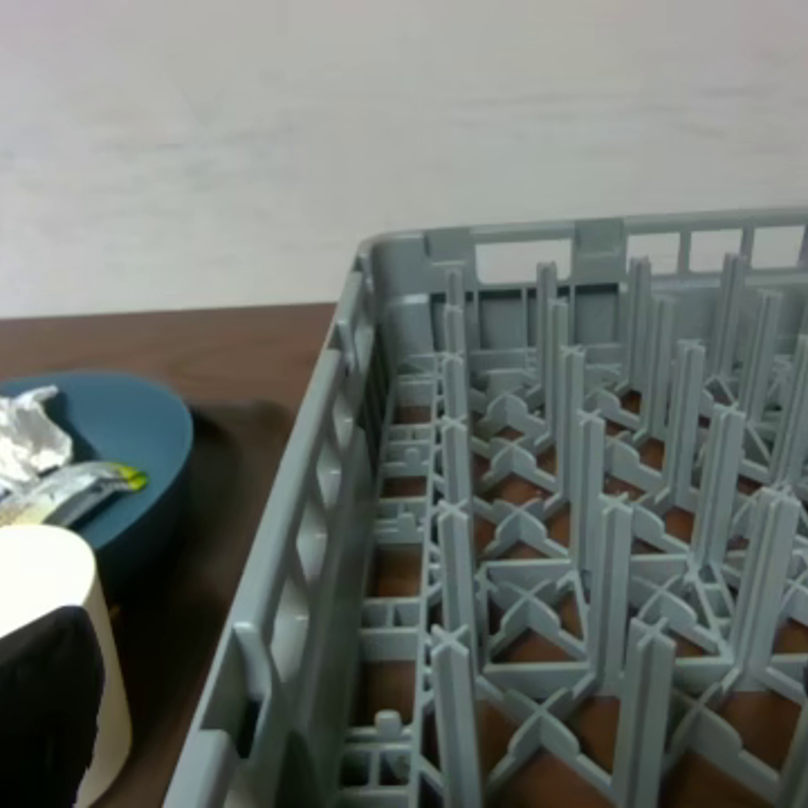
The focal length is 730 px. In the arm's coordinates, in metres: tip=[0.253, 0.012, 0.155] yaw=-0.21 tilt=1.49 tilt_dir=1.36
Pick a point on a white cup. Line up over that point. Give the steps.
White cup: pixel (5, 573)
Spot straight below the gripper: below the image
Gap right in the image ≈ -0.161 m
Gap up in the image ≈ 0.123 m
Image right, in the arm's axes = (cos(yaw), sin(yaw)) = (cos(-0.21), sin(-0.21)) = (0.978, -0.208)
Image up, in the arm's axes = (-sin(yaw), cos(yaw)) = (0.208, 0.978)
Move = gap right * image right + gap up * image up = -0.161 * (0.978, -0.208) + 0.123 * (0.208, 0.978) = (-0.132, 0.154) m
Target = tip + move = (0.253, 0.012) + (-0.132, 0.154) = (0.121, 0.166) m
Distance to move = sqrt((-0.132)^2 + 0.154^2) = 0.203 m
Lined up before the move (within 0.02 m)? 0.203 >= 0.02, so no
